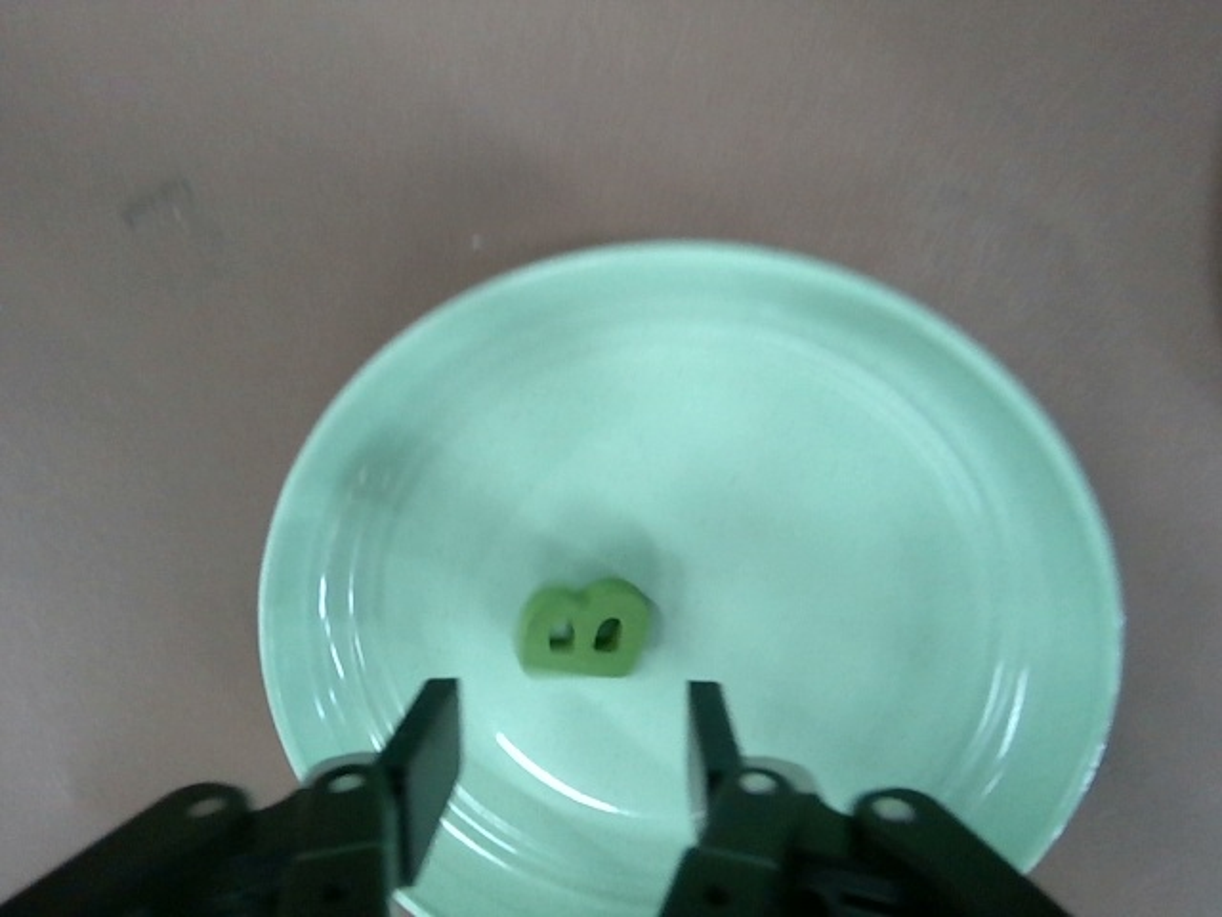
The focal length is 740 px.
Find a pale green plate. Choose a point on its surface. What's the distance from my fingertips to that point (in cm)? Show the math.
Where the fingertips would meet: pixel (570, 746), depth ~ 16.4 cm
Pale green plate: pixel (860, 530), depth ~ 18.0 cm
Forward = object depth - fingertip depth = 18.0 - 16.4 = 1.6 cm
Right of the fingertips ~ 6.9 cm
Down from the fingertips ~ -4.7 cm
Straight-line distance = sqrt(forward**2 + right**2 + down**2) = sqrt(1.6**2 + 6.9**2 + (-4.7)**2) = 8.5 cm
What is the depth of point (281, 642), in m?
0.18
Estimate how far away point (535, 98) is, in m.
0.16
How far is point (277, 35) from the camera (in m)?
0.16
